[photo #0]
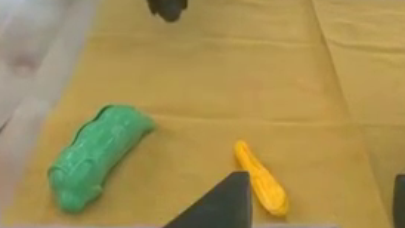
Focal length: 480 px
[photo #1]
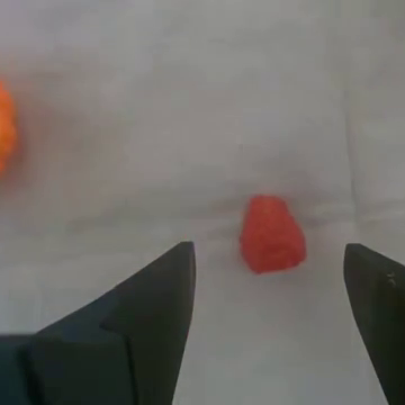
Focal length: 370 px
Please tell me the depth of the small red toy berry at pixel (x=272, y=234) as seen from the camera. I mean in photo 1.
Looks like 123 millimetres.
